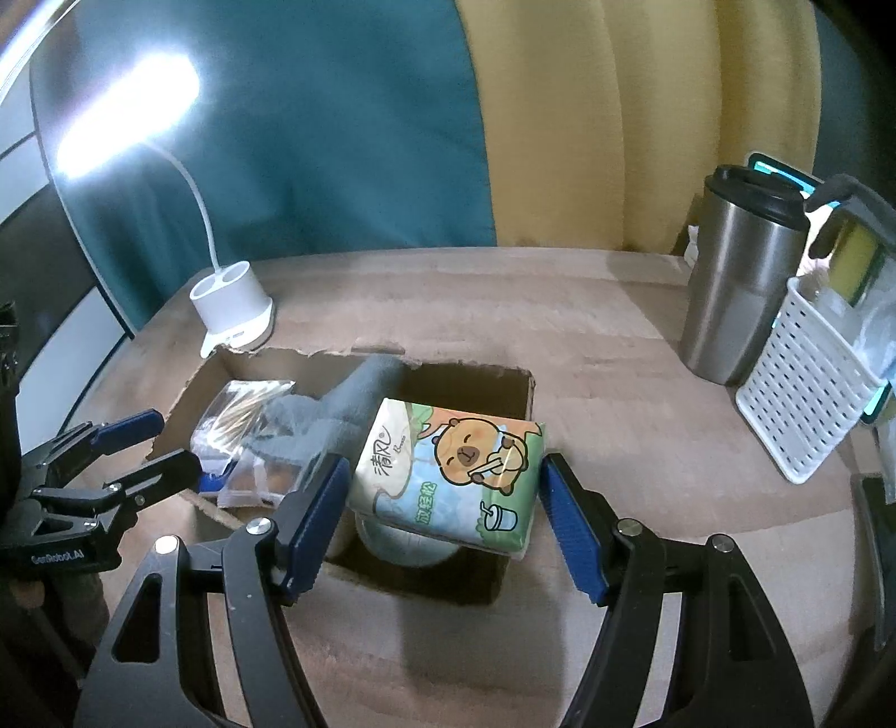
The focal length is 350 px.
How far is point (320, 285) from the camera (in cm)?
42.7
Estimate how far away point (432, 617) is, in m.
0.156
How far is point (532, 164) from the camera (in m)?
0.323
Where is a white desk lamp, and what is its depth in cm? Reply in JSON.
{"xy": [234, 322], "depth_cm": 36.5}
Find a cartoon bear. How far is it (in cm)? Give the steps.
Position in the image: (474, 451)
Endpoints: (434, 444), (527, 464)
Size in the image = √((527 − 434)² + (464 − 444)²) = 95 px
Real size ≈ 3.2 cm
Depth = focal length × real size / size in the image = 350 × 3.2 / 95 = 11.8 cm
